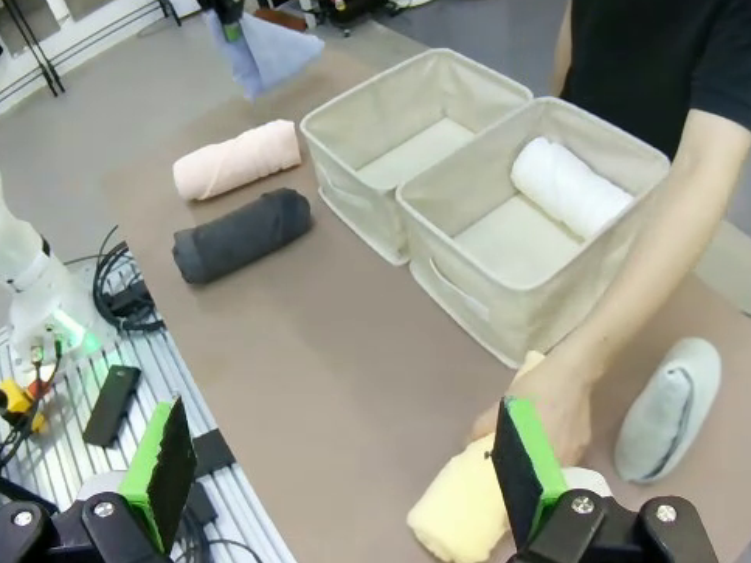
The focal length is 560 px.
Depth from the camera, the pink roll seen at x=214, y=169 as reference: is the yellow towel seen at x=460, y=518 closer or farther?
Options: closer | farther
Answer:
closer
Does the pink roll seen at x=214, y=169 measure under 50 mm across?
Options: No | Yes
Answer:
No
Imagine sliding the white roll seen at x=576, y=199 to where the pink roll seen at x=214, y=169 is: how far left/right, up/down and forward/back does it go, by the camera's axes?
Options: 503 mm to the left; 71 mm down; 241 mm forward | 503 mm to the right; 71 mm down; 241 mm forward | 503 mm to the left; 71 mm up; 241 mm forward | 503 mm to the right; 71 mm up; 241 mm forward
Answer:
503 mm to the left; 71 mm up; 241 mm forward
The pink roll seen at x=214, y=169: which way does the yellow towel seen at x=460, y=518 have to move to get there, right or left?
Options: right | left
Answer:
left
Relative to the yellow towel seen at x=460, y=518, is the white roll seen at x=576, y=199 up or down in the image?
Options: up | down
Answer:
up
